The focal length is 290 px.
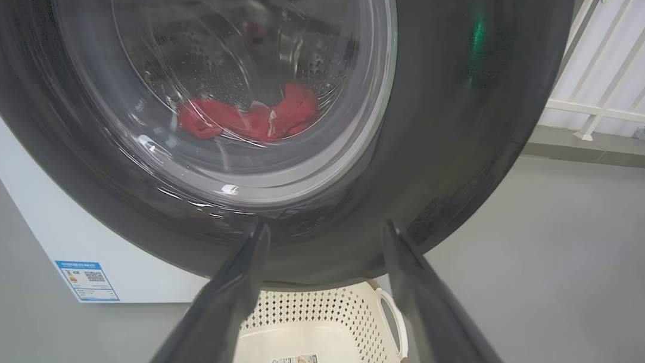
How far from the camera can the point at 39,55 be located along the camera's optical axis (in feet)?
0.86

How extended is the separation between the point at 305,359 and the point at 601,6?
157.0cm

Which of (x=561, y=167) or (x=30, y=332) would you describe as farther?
(x=561, y=167)

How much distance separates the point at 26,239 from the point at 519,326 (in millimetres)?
1090

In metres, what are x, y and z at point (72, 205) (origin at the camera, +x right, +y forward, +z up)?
(-0.336, 0.379, -0.032)

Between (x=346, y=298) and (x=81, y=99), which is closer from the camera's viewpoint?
(x=81, y=99)

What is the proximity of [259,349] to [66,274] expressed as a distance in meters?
0.34

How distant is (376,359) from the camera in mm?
439

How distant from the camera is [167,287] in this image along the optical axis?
49.9 centimetres

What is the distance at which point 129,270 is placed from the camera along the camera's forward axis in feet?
1.52

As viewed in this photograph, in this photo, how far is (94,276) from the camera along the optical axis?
0.47 meters

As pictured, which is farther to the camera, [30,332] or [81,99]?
[30,332]

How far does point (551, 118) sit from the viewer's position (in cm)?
130.0

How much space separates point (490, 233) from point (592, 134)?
101.4 cm

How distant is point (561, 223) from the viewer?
2.913ft

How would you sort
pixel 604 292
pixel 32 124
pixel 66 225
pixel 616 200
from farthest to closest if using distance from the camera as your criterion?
1. pixel 616 200
2. pixel 604 292
3. pixel 66 225
4. pixel 32 124

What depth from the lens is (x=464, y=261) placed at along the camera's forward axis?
2.358 feet

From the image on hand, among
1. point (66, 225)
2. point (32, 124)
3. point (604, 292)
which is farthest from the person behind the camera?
point (604, 292)

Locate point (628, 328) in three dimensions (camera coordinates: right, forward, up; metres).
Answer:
(0.682, 0.602, -0.328)

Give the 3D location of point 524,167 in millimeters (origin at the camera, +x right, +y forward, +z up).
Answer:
(826, 1165, 56)

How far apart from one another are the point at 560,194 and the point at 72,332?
1.43 m

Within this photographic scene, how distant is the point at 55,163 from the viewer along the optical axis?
0.30 meters

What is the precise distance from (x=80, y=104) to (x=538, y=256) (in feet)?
3.27
